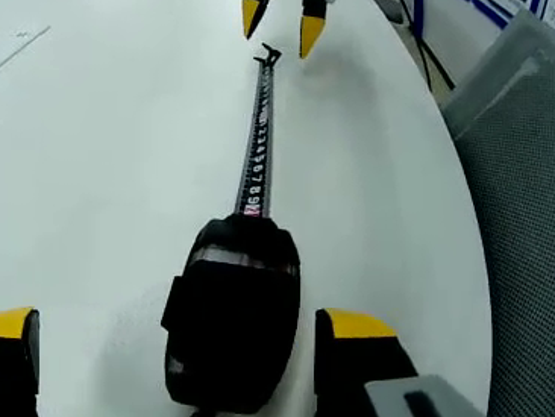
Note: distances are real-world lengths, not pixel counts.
From the spot at pixel 150,257 to the spot at pixel 185,197 it is 5 centimetres.
From where the picture was taken, the spot at pixel 150,257 is about 18 centimetres away.
The estimated depth of the spot at pixel 90,126 from the camera is 23 centimetres.
The distance between the lens and the spot at pixel 70,31 is 33 centimetres.
From the lens, the spot at pixel 158,237 is about 19 centimetres away.
Between the spot at pixel 432,3 and the spot at pixel 53,56, the one more in the foreground is the spot at pixel 53,56.
